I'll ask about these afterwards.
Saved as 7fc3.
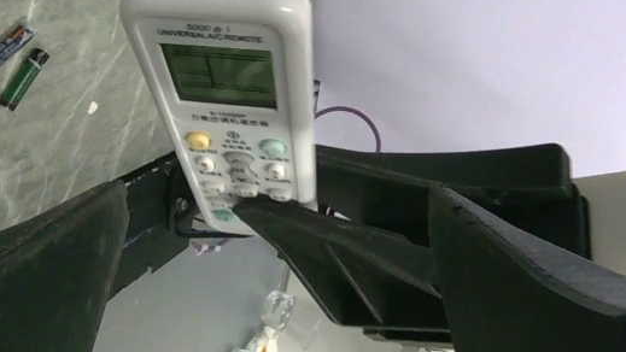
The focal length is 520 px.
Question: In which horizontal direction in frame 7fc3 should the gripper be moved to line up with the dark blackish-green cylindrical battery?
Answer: left

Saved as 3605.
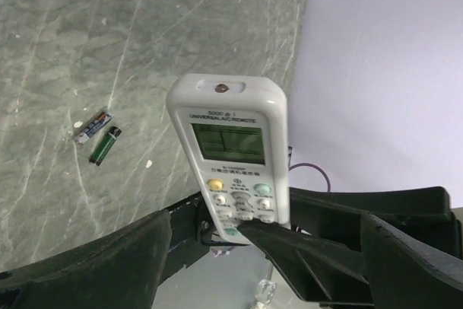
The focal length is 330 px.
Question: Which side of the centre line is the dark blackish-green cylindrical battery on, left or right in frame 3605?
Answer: left

